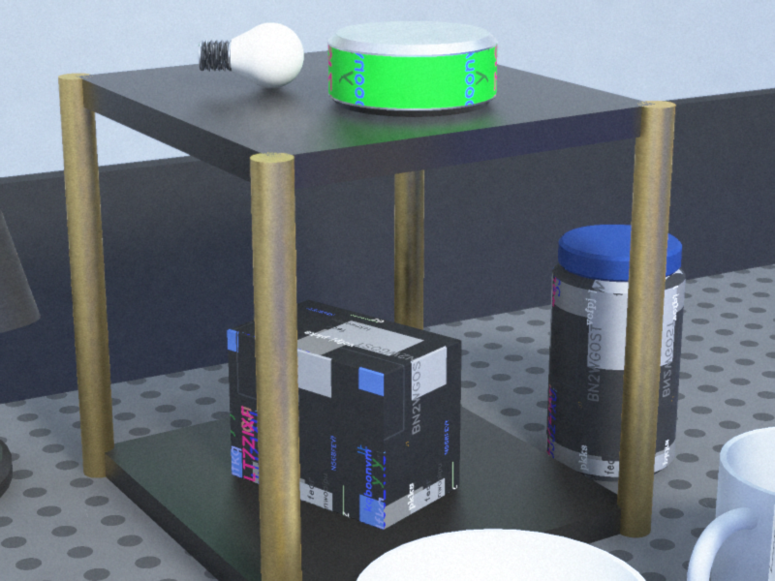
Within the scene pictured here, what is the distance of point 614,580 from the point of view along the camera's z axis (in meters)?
0.75

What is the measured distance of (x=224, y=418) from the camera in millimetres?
982

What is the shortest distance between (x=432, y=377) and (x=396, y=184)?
7.80 inches

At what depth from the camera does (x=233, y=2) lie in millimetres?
3697

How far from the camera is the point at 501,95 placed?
2.692 feet

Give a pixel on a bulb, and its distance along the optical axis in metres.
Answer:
(257, 55), 0.818 metres

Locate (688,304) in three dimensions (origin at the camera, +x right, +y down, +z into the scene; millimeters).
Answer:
(236, 11, 1243)

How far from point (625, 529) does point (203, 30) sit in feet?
9.87

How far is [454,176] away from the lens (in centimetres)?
136.0

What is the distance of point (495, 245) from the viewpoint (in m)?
1.40

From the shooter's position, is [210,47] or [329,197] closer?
[210,47]

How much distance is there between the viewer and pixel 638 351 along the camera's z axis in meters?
0.83

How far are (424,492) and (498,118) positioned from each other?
21.8 cm

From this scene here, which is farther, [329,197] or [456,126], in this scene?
[329,197]

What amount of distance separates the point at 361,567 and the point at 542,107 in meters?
0.25

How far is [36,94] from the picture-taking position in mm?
3817

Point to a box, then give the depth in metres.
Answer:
[359, 412], 0.827 metres

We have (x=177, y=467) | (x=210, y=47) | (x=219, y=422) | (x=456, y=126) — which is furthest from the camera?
(x=219, y=422)

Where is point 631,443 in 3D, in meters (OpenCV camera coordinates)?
(0.131, 0.082, 0.848)
